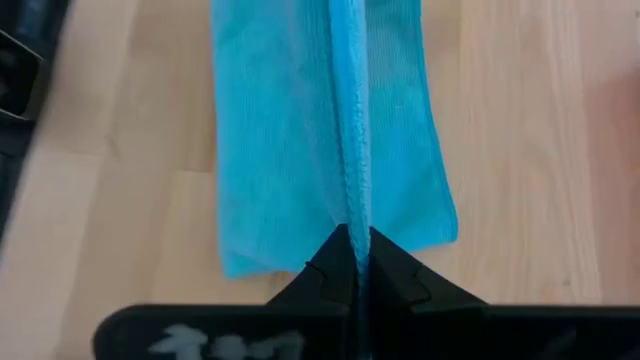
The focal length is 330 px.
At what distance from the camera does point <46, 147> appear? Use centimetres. About 19.8 cm.
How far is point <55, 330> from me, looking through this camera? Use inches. 7.2 in.
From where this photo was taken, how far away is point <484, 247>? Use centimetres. It's 20.8 cm away.
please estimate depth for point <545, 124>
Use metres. That's 0.226 m.
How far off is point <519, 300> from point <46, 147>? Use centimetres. My estimate is 31.1 cm.
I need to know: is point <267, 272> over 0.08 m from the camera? Yes.
